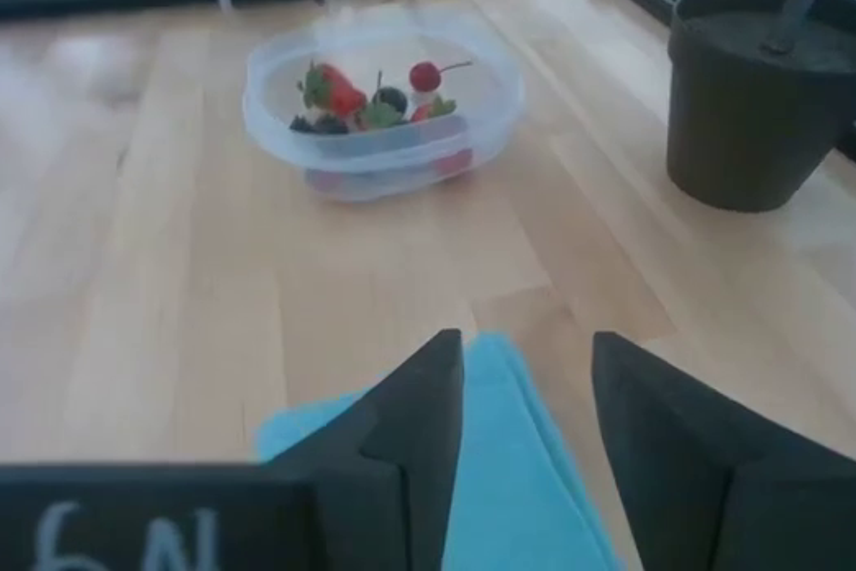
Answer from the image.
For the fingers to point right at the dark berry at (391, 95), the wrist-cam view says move up.
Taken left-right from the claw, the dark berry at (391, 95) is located 3.0 inches left.
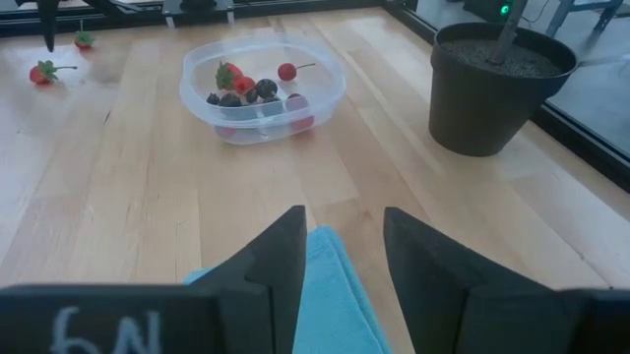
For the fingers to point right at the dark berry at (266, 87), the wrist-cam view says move up.
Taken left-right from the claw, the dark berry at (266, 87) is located 2.7 inches left.
